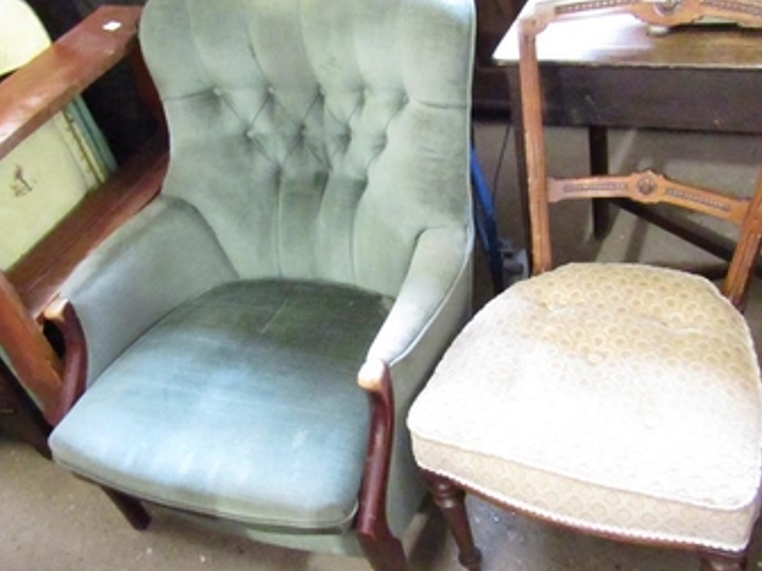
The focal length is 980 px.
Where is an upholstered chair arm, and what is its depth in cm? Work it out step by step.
Location: (137, 282)
Endpoints: (66, 377), (202, 220)
Apparent size = sqrt((202 - 66)^2 + (377 - 220)^2) = 208 px
Real size ≈ 35.3 cm
Distance from the camera = focal length * real size / apparent size = 980 * 35.3 / 208 = 166.3 cm
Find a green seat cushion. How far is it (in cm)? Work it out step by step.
Location: (236, 406)
Endpoints: (60, 461), (359, 365)
Apparent size = sqrt((359 - 60)^2 + (461 - 365)^2) = 314 px
Real size ≈ 48.0 cm
Distance from the camera = focal length * real size / apparent size = 980 * 48.0 / 314 = 149.8 cm
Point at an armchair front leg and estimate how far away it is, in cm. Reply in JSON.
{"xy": [377, 495], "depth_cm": 135.2}
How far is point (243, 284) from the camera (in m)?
1.765
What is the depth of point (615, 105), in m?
1.455
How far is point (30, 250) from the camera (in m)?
1.813
